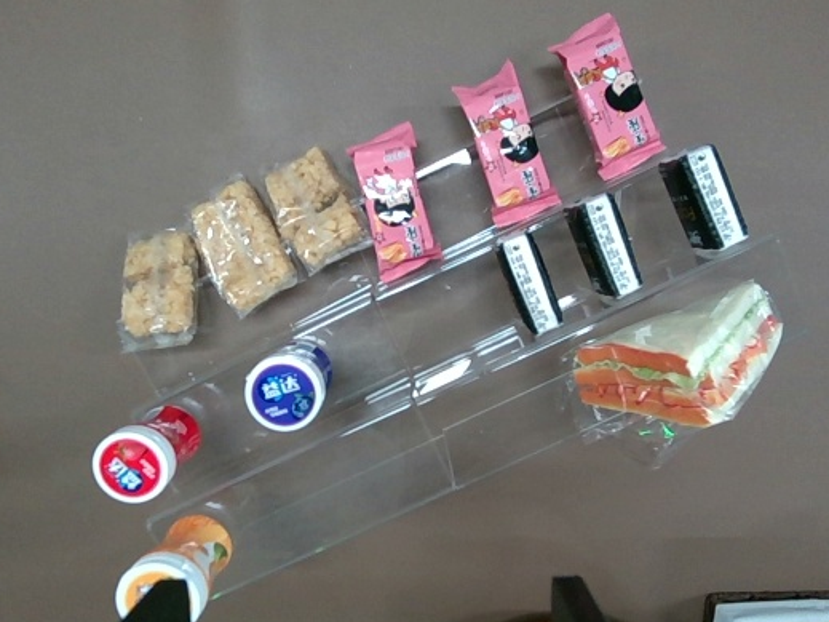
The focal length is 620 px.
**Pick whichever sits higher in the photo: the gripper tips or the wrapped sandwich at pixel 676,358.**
The wrapped sandwich at pixel 676,358

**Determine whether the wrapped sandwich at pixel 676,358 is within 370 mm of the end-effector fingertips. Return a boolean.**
True

